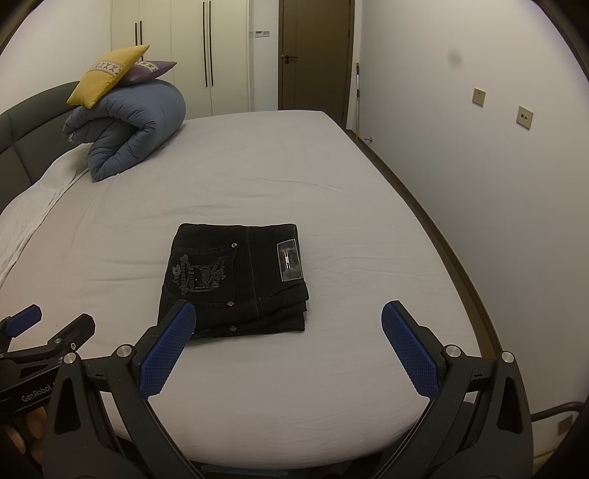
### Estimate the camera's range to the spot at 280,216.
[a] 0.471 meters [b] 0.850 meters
[a] 0.471 meters

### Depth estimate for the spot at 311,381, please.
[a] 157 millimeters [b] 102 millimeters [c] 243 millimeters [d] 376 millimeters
[c] 243 millimeters

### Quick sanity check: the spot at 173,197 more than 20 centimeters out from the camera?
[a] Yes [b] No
[a] Yes

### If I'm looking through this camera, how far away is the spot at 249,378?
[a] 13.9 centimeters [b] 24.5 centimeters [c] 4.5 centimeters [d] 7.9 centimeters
[b] 24.5 centimeters

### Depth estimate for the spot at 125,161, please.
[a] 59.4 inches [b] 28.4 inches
[b] 28.4 inches

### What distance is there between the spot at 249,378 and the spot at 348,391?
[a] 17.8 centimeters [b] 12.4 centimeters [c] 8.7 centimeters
[b] 12.4 centimeters

